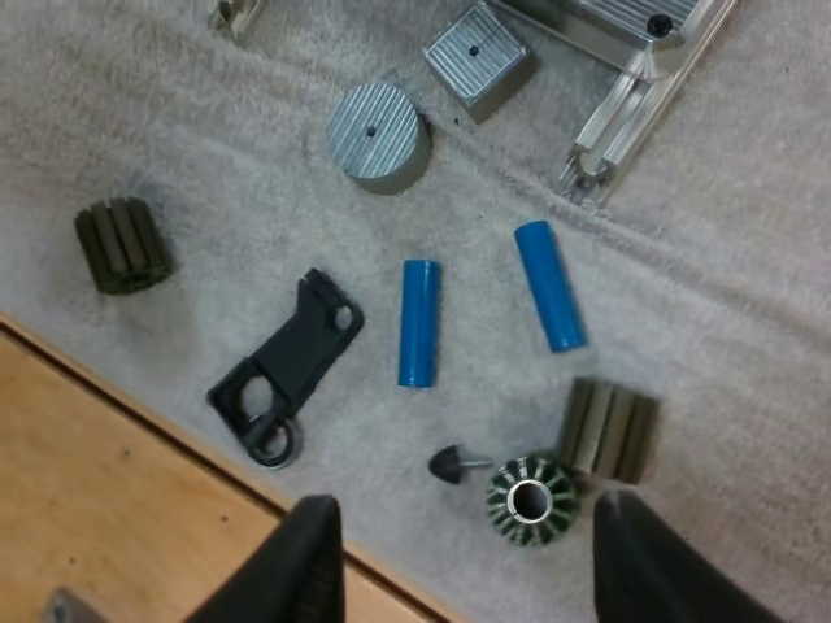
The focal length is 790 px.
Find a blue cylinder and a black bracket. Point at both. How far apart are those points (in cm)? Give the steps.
Blue cylinder: at (558, 312), depth ≈ 38.2 cm
Black bracket: at (295, 357), depth ≈ 41.4 cm
Offset in the image plane ≈ 13.5 cm
Depth offset = 41.4 − 38.2 = 3.2 cm
Straight-line distance = √(offset in the image plane² + depth offset²) = √(13.5² + 3.2²) = 13.9 cm
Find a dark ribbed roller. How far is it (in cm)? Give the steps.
Position in the image: (120, 239)
Opposite edges: (107, 202), (138, 290)
Apparent size = √((138 − 107)² + (290 − 202)²) = 93 px
True size ≈ 5.1 cm
Distance from the camera = focal length × true size ÷ apparent size = 790 × 5.1 ÷ 93 = 43.3 cm
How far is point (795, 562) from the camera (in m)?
0.357
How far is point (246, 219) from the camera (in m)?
0.444
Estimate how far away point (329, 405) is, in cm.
42.1
